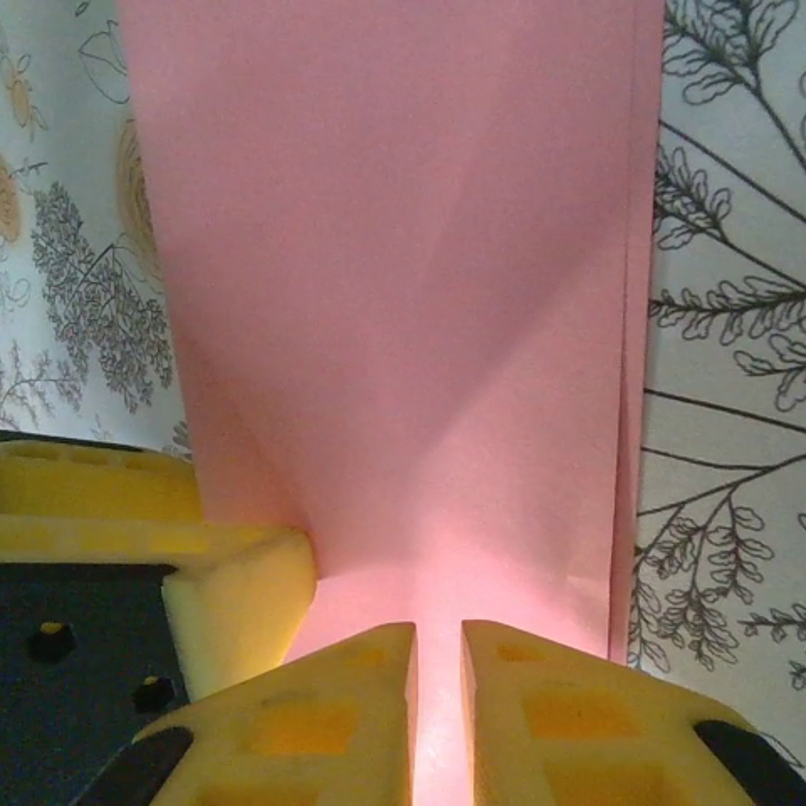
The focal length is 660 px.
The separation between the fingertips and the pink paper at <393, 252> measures 6.0 centimeters.
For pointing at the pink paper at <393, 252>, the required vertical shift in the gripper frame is up.
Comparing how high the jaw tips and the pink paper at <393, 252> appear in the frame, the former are lower.
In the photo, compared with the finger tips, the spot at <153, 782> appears lower.
